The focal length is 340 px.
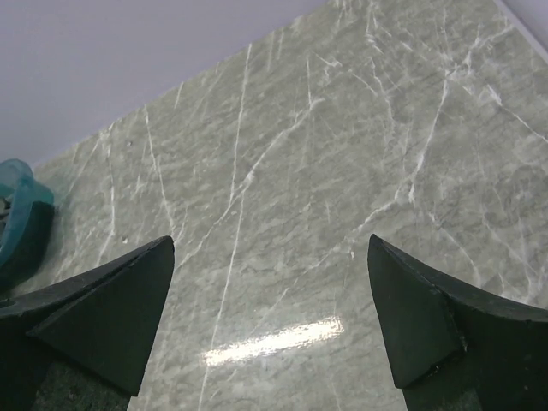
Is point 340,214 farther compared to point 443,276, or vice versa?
point 340,214

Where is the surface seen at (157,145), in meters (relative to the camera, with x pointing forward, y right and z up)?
(0.593, -0.219, 0.104)

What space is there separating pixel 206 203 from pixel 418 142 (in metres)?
0.293

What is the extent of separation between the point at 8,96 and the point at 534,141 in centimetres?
80.7

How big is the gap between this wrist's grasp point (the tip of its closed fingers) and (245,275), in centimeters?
27.8

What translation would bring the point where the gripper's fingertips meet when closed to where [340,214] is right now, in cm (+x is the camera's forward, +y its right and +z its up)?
(24.3, 7.4, 0.6)

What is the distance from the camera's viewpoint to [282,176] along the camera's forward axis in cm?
44.9

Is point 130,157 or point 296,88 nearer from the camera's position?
point 296,88

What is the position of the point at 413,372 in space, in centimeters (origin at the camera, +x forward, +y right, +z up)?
(9.6, 3.8, -4.8)

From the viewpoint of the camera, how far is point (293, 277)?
387 millimetres

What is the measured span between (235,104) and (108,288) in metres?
0.488

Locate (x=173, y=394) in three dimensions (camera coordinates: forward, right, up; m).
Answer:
(0.395, -0.128, -0.225)

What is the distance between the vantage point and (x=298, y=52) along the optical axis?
0.530 m

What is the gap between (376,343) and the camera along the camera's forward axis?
0.324 m

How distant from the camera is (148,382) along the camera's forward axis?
41.5 centimetres

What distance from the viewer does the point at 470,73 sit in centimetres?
39.1

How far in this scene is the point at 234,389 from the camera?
366 millimetres

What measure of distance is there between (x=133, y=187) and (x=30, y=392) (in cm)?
55.0

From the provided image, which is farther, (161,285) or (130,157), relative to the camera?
(130,157)

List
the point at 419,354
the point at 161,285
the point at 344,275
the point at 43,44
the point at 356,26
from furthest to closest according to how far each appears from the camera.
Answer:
the point at 43,44, the point at 356,26, the point at 344,275, the point at 161,285, the point at 419,354

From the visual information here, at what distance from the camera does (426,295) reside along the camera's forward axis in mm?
88

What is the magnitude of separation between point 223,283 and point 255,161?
0.573 ft

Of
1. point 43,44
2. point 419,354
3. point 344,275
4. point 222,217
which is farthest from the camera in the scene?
point 43,44

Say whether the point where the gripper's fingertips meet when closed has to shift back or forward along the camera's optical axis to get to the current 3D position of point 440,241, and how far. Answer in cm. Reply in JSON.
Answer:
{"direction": "forward", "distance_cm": 18.5}

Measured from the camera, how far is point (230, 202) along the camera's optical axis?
1.542ft

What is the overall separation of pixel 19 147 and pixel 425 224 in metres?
0.812

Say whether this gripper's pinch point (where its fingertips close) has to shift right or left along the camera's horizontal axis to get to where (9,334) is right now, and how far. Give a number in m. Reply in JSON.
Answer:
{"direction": "left", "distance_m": 0.044}
